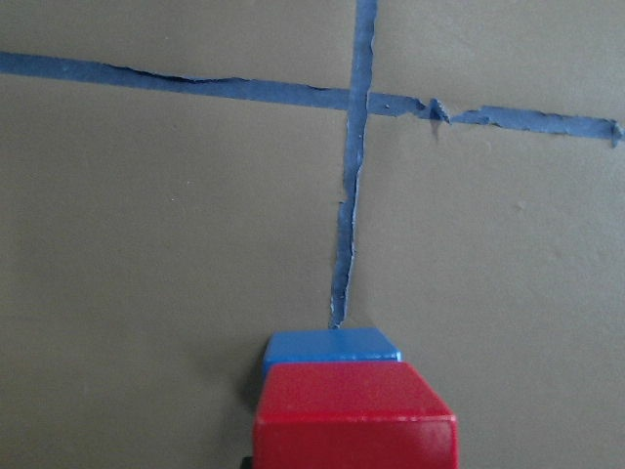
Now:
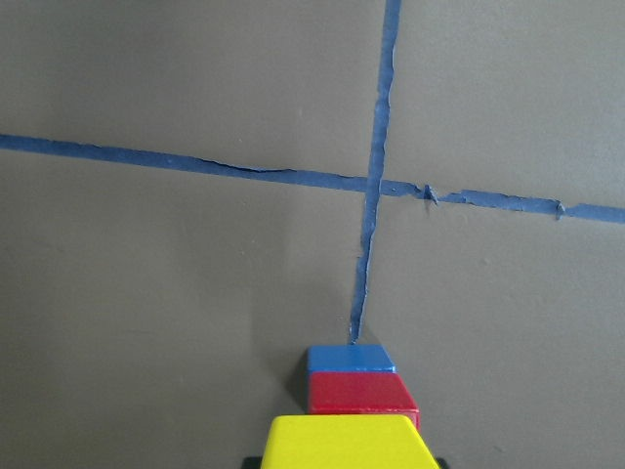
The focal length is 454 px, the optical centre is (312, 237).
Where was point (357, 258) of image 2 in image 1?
[339, 204]
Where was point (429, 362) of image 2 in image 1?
[445, 352]
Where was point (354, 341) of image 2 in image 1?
[339, 324]
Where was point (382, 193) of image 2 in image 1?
[371, 112]
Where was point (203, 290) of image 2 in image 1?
[115, 255]
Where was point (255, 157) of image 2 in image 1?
[189, 62]
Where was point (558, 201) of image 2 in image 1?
[613, 121]
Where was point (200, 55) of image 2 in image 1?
out of view
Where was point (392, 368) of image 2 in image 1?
[396, 356]
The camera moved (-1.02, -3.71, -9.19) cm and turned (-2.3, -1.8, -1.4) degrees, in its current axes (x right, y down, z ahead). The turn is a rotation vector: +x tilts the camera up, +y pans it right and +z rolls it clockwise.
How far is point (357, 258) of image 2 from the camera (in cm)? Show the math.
In image 1: (339, 204)
Lens distortion: small
Corrected for the turn = (339, 204) rotated by (2.3, 1.8, 1.4) degrees = (355, 186)
Disparity in y = 186 - 258 = -72 px
Pixels from centre = 186 - 237 = -51 px
Depth = (focal length * move down - pixels from centre * move ahead) / disparity = (454 * (-3.71) - (-51) * (-9.19)) / (-72) = (-1684.34 - 468.69) / (-72) = -2153.03 / (-72) = 29.9 cm
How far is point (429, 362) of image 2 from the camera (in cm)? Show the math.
In image 1: (445, 352)
Lens distortion: small
Corrected for the turn = (445, 352) rotated by (2.3, 1.8, 1.4) degrees = (457, 337)
Disparity in x = 457 - 429 = 28 px
Pixels from centre = 457 - 312 = 145 px
Depth = (focal length * move right - pixels from centre * move ahead) / disparity = (454 * (-1.02) - 145 * (-9.19)) / 28 = (-463.08 - (-1332.55)) / 28 = 869.47 / 28 = 31.1 cm
